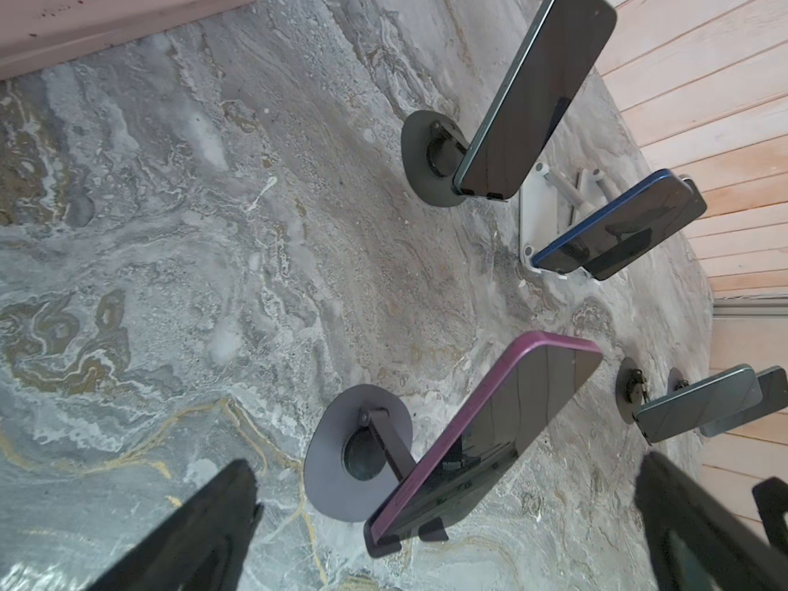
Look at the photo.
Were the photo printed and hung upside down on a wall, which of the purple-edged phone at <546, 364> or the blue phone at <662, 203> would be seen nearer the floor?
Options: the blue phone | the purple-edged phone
the blue phone
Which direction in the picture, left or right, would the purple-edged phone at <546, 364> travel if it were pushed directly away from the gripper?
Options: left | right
right
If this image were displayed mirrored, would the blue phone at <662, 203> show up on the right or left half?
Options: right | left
left
